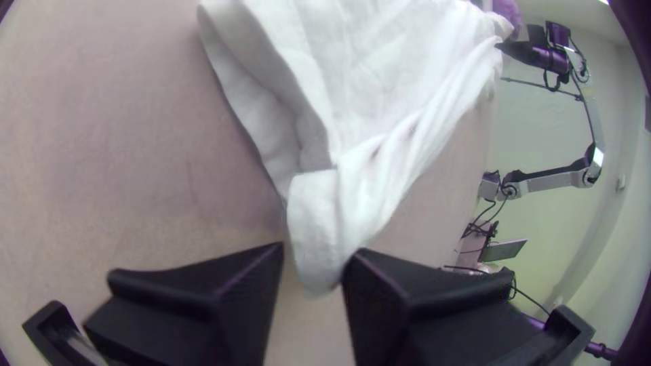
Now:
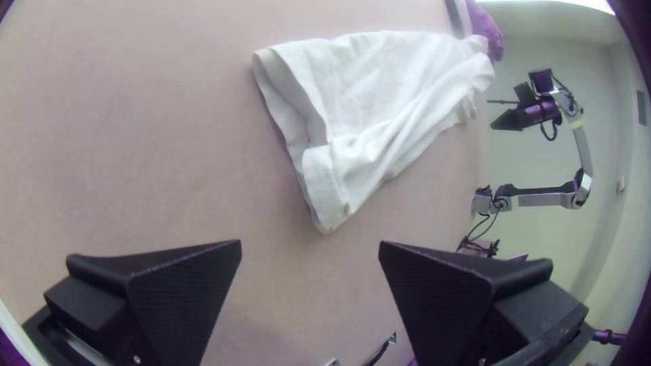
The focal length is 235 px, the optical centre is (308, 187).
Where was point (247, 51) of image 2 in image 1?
[190, 4]
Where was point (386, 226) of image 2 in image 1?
[396, 237]
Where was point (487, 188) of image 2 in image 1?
[496, 173]
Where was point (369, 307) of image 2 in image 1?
hidden
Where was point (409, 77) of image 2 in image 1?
[438, 49]
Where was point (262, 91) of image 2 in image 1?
[216, 69]
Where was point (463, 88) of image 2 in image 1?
[488, 67]
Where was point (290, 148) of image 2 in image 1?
[269, 163]
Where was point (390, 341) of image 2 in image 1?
hidden
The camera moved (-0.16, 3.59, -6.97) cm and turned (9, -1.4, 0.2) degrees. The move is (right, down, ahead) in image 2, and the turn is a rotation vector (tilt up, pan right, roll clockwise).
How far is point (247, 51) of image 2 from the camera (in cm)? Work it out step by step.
Match in image 1: (190, 4)
Lens distortion: too large to triangulate
Depth ~ 14.6 cm
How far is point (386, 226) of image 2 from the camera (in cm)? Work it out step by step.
Match in image 1: (396, 237)
Lens distortion: small
With the camera's turn undone = (396, 237) rotated by (-9, 1.4, -0.2) degrees = (407, 278)
Shift in y = 278 - 226 = 52 px
Pixels from centre = 278 - 187 = 91 px
Depth = (focal length * move down - pixels from centre * move ahead) / shift = (235 * 3.59 - 91 * (-6.97)) / 52 = (843.65 - (-634.27)) / 52 = 1477.92 / 52 = 28.4 cm
